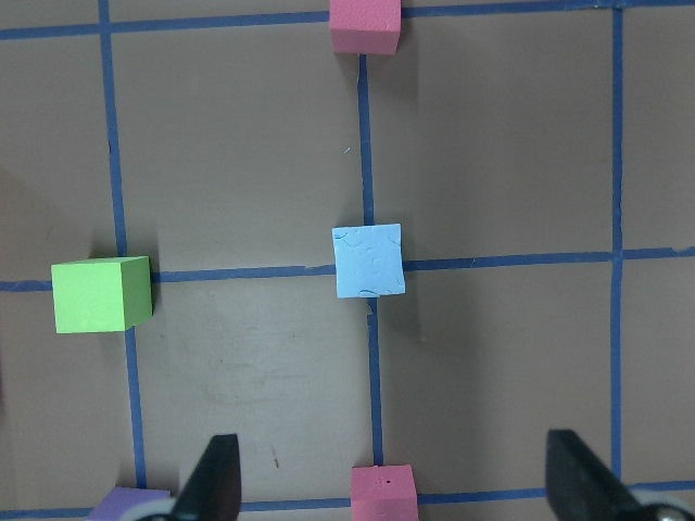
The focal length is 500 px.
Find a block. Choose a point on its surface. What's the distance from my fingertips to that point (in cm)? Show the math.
Where the fingertips would meet: pixel (389, 443), depth ≈ 16.0 cm
Block: pixel (100, 293), depth ≈ 43.1 cm
Forward = object depth - fingertip depth = 43.1 - 16.0 = 27.1 cm
Right of the fingertips ≈ -22.7 cm
Down from the fingertips ≈ -3.1 cm
Total distance = √(forward² + right² + down²) = √(27.1² + (-22.7)² + (-3.1)²) = 35.5 cm
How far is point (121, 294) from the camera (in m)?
0.433
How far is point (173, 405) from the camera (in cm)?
50.2
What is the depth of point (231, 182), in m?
0.485
